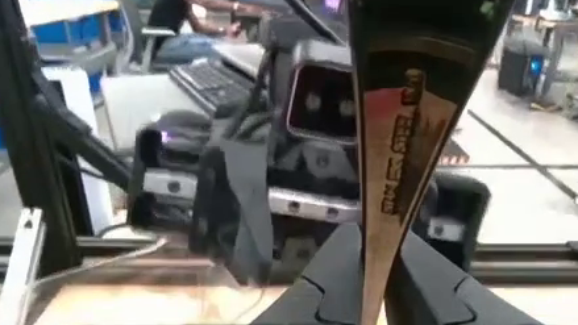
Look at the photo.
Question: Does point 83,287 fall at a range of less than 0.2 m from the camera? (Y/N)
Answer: N

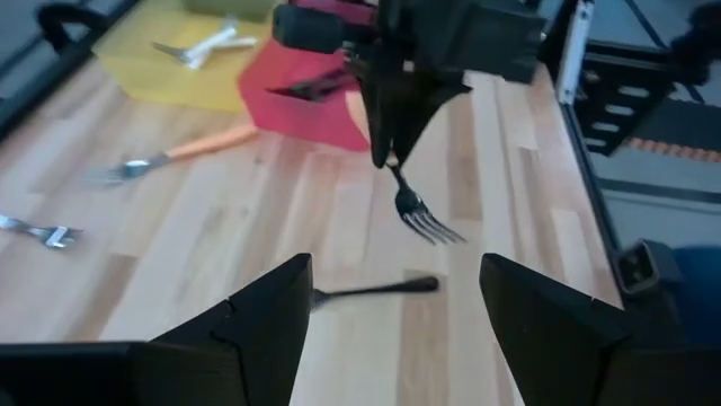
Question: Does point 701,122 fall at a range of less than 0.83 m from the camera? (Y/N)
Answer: N

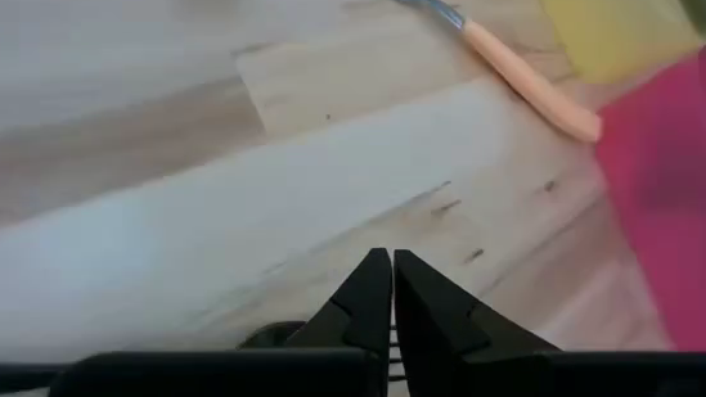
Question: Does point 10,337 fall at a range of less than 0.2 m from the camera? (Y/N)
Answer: Y

